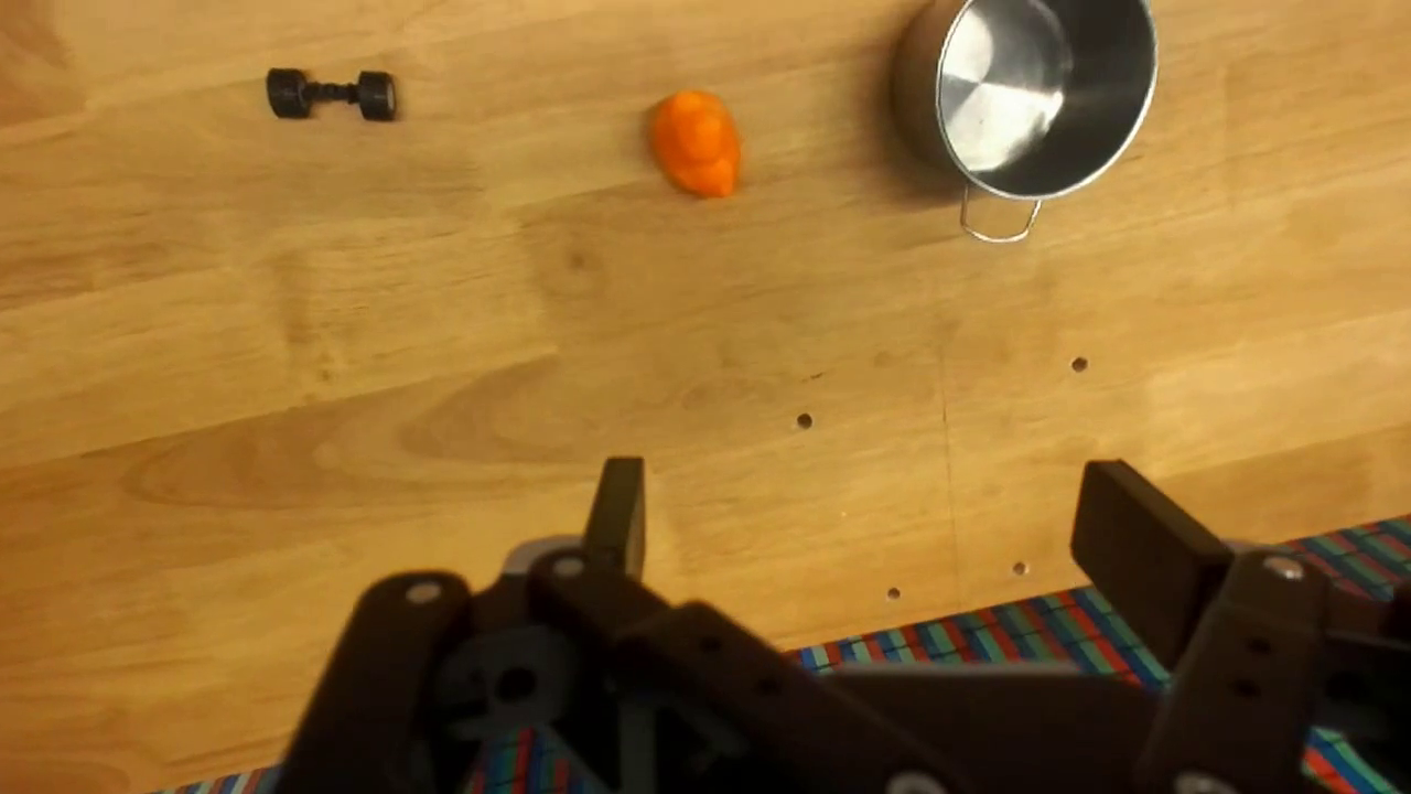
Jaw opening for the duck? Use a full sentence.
The real width of the duck is roughly 1.7 inches.

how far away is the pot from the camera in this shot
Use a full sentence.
The distance between the lens and the pot is 14.6 inches.

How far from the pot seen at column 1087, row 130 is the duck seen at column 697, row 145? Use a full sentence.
The estimated distance from the pot to the duck is 7.1 inches.

